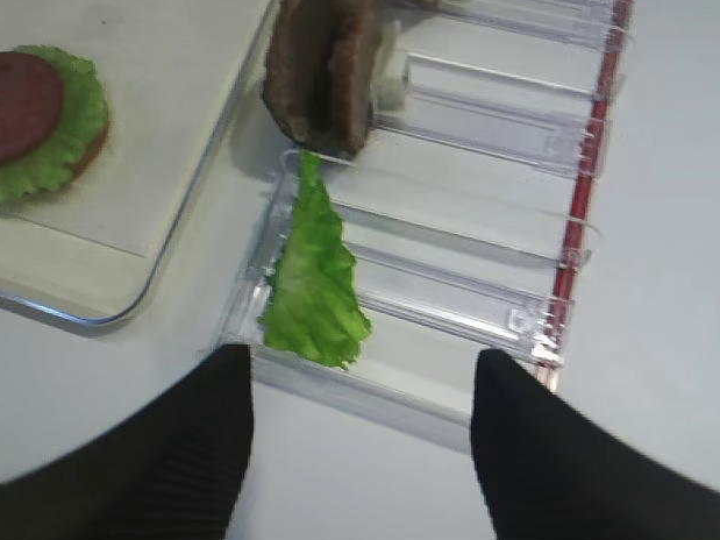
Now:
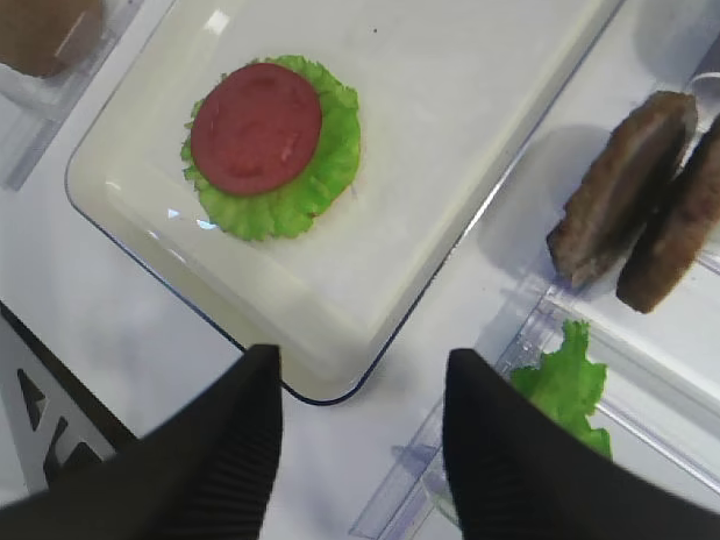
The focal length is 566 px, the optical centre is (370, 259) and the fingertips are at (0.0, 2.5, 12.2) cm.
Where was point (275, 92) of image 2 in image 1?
[12, 72]
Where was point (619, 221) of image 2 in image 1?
[316, 82]
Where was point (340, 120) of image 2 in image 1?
[80, 84]
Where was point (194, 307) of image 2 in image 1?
out of view
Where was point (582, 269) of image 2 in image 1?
[297, 120]
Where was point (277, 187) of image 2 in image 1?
[29, 152]
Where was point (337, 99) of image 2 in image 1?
[76, 70]
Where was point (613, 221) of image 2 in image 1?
[310, 79]
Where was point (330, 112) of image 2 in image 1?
[70, 80]
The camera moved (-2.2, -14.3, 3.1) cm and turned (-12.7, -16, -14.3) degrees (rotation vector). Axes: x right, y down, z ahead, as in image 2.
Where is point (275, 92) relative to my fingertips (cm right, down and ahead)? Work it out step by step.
Match in image 1: (12, 72)
Lens distortion: small
Without the rotation = (12, 72) rotated by (12.7, 16, 14.3) degrees = (246, -114)
Disparity in y = -114 - 92 = -206 px
Pixels from centre = -114 - 259 = -373 px
Depth = (focal length * move down - pixels from centre * move ahead) / disparity = (566 * (-14.3) - (-373) * 3.1) / (-206) = (-8093.8 - (-1156.3)) / (-206) = -6937.5 / (-206) = 33.7 cm
Right of the camera = (x - centre x) * depth / focal length = (275 - 370) * 33.7 / 566 = -5.7 cm
Down from the camera = (y - centre y) * depth / focal length = (92 - 259) * 33.7 / 566 = -9.9 cm
From the fingertips = (right, down, depth) - fingertips = (-5.7, -9.9, 33.7) - (0.0, 2.5, 12.2) = (-5.7, -12.4, 21.5) cm
Would the fingertips close on that exact spot? no
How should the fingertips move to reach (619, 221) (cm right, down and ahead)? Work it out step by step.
Match in image 1: (316, 82)
Lens distortion: small
Without the rotation = (316, 82) rotated by (12.7, 16, 14.3) degrees = (546, -63)
Disparity in y = -63 - 221 = -284 px
Pixels from centre = -63 - 259 = -322 px
Depth = (focal length * move down - pixels from centre * move ahead) / disparity = (566 * (-14.3) - (-322) * 3.1) / (-284) = (-8093.8 - (-998.2)) / (-284) = -7095.6 / (-284) = 25.0 cm
Right of the camera = (x - centre x) * depth / focal length = (619 - 370) * 25.0 / 566 = 11.0 cm
Down from the camera = (y - centre y) * depth / focal length = (221 - 259) * 25.0 / 566 = -1.7 cm
From the fingertips = (right, down, depth) - fingertips = (11.0, -1.7, 25.0) - (0.0, 2.5, 12.2) = (11.0, -4.2, 12.8) cm
Would the fingertips close on that exact spot? no
